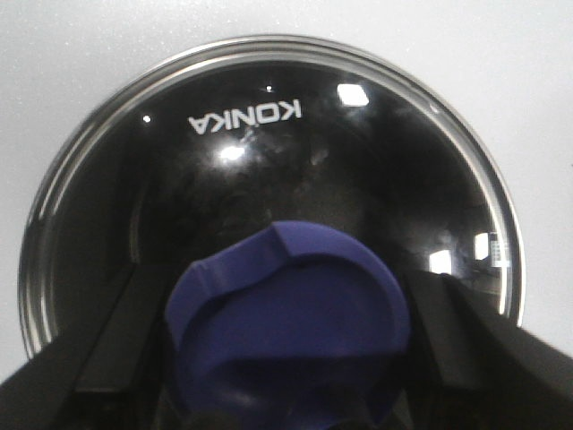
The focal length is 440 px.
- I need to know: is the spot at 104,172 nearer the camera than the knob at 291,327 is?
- No
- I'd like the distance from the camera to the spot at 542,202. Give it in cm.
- Around 24.7 centimeters
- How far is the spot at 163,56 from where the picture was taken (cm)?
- Around 23.0 centimeters
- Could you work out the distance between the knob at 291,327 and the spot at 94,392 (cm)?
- Around 3.9 centimeters
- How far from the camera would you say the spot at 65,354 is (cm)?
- Around 7.7 centimeters
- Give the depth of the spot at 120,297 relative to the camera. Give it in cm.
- Around 9.3 centimeters
